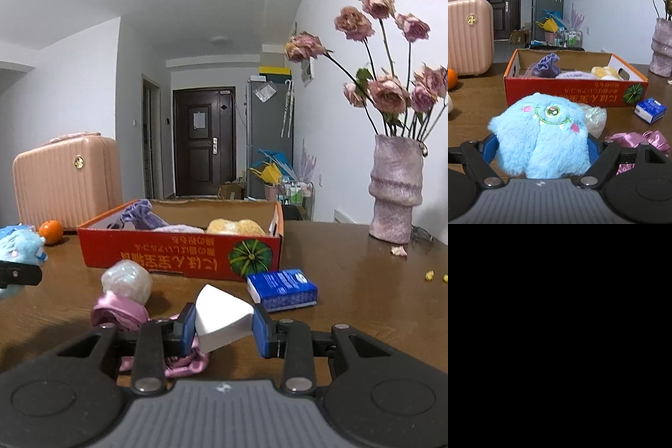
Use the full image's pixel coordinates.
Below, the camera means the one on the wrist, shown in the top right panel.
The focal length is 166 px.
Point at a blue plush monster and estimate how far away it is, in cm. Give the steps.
Location: (540, 132)
Opposite edges: (497, 140), (588, 131)
Size in pixels = √((588 - 497)² + (140 - 131)²) = 91 px
Actual size ≈ 7.3 cm
Depth = focal length · actual size / size in pixels = 166 · 7.3 / 91 = 13.3 cm
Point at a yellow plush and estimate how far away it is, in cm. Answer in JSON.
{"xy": [605, 73], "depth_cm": 39.2}
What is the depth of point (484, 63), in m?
0.460
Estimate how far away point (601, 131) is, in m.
0.242
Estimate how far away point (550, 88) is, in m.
0.325
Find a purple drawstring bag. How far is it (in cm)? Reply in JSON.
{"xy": [546, 66], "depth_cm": 35.8}
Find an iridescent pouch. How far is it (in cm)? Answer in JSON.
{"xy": [594, 119], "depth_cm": 23.6}
